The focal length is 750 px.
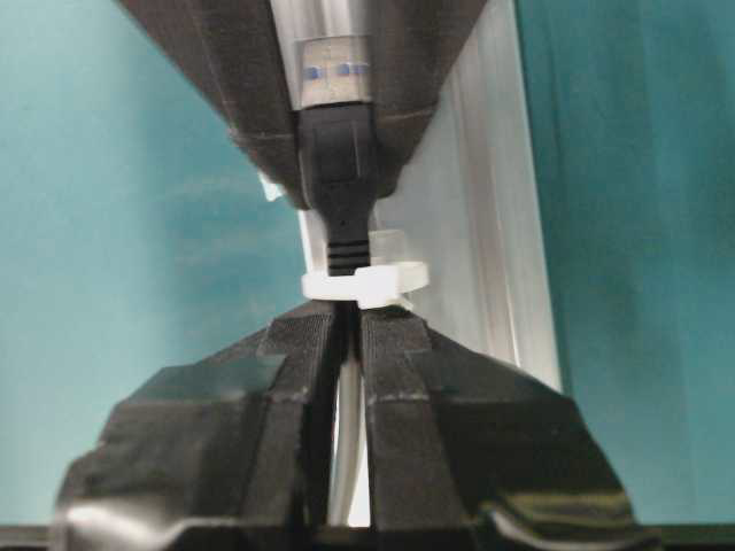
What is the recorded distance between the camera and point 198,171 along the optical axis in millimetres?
205

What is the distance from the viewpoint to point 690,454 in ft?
0.718

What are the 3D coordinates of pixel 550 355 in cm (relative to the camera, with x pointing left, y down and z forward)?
(-5.3, 1.9, 21.1)

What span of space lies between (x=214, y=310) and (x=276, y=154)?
73 mm

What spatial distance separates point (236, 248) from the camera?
0.681 feet

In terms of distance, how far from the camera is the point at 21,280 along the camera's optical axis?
0.675 feet

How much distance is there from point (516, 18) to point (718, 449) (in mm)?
137

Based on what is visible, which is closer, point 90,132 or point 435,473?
point 435,473

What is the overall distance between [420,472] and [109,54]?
0.556 ft

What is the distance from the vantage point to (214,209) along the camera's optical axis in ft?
0.677

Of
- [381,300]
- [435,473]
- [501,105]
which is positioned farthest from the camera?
[501,105]

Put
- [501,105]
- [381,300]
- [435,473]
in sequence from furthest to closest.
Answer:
[501,105], [381,300], [435,473]

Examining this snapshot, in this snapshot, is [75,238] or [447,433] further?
[75,238]

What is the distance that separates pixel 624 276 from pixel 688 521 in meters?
0.076

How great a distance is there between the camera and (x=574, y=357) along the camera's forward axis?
8.44 inches

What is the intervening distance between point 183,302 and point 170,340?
1.1 cm

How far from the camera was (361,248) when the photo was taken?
0.157 m

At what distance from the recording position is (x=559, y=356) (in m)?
0.214

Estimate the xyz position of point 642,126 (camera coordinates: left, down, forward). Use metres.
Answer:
(-0.079, -0.045, 0.210)

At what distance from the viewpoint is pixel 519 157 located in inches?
7.97

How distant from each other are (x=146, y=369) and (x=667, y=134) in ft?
0.528

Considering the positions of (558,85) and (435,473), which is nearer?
(435,473)

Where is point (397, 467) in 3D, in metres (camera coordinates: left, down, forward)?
(-0.003, 0.018, 0.073)
